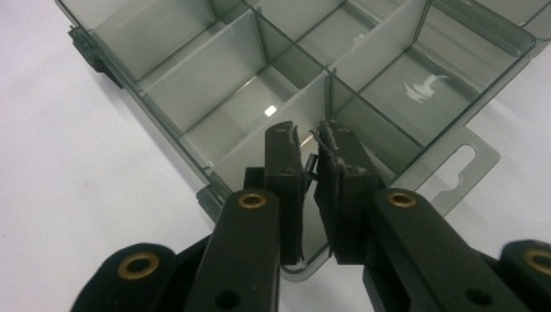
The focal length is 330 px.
Say the depth of point x=453, y=159. I need it in millimeters. Format: JSON -> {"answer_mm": 152}
Judging from the image, how far is point x=132, y=141 from point x=374, y=49? I need it in millimeters. Format: JSON -> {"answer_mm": 133}
How much farther from the camera is point x=26, y=132 than point x=374, y=49? I need it in millimeters. Format: JSON -> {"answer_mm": 48}
Estimate the real-world distance between point x=208, y=140 and point x=453, y=159. I need it in millimeters. Format: JSON -> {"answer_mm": 122}
Looking at this photo, what's the depth of point x=132, y=141? I need it in millimeters. Format: JSON -> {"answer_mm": 181}
How far away from the viewer does point x=264, y=59 sit? I need it in millimeters. Format: JSON -> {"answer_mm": 178}
At what distance from the camera does point x=208, y=140 appear? I need it in millimeters. Format: JSON -> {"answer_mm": 175}
